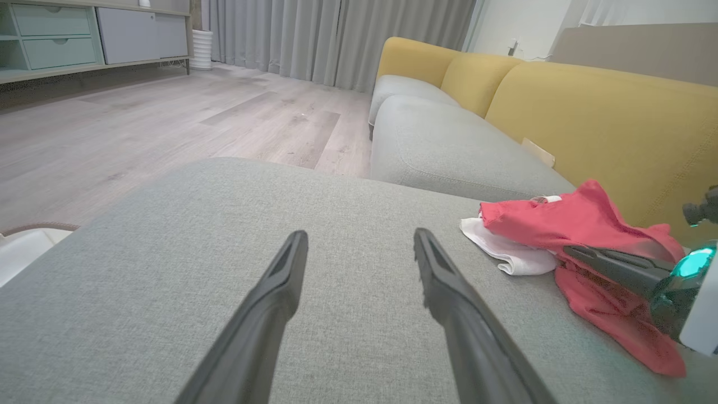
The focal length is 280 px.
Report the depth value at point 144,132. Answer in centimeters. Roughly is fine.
About 130cm.

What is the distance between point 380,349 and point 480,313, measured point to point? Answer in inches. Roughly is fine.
About 6in.

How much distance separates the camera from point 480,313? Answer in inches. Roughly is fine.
About 3in.

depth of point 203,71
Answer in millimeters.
About 2772mm.

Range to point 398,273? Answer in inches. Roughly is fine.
About 11in.

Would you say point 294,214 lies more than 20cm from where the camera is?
Yes.

